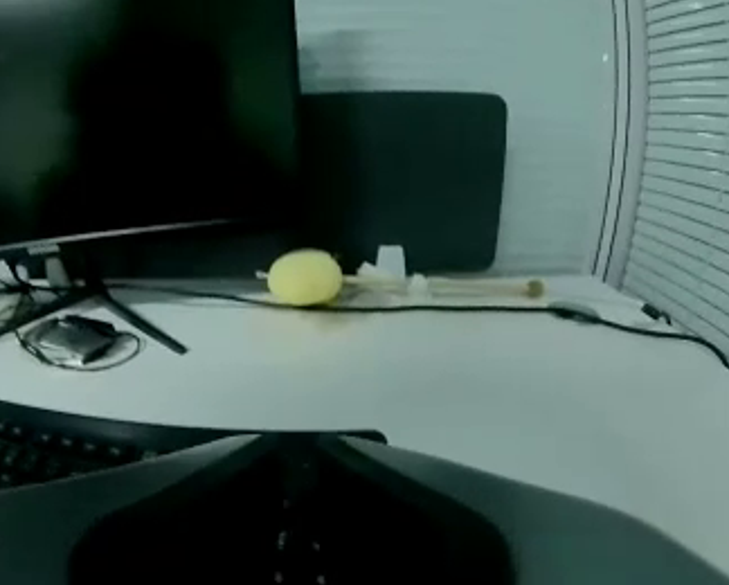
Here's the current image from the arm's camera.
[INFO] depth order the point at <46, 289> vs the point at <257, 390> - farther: point at <46, 289>
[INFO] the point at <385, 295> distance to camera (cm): 43
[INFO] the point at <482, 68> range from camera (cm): 42
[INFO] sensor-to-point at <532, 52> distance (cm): 41
